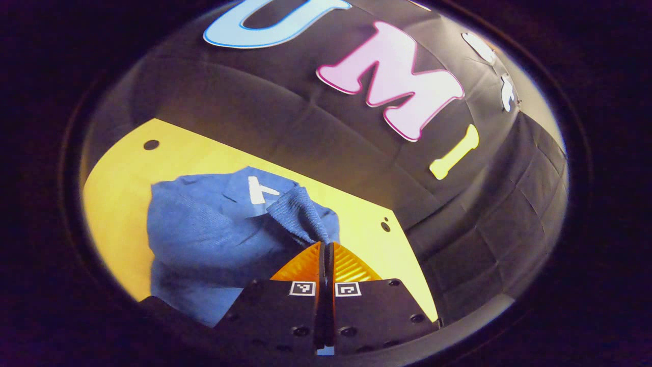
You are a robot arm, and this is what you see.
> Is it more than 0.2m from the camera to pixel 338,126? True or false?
true
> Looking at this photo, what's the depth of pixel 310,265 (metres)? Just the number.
0.100
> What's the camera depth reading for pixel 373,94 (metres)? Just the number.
0.293
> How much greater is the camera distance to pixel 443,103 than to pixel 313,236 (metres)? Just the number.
0.126
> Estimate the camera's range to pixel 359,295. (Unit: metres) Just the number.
0.060
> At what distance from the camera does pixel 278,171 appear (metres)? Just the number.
0.457
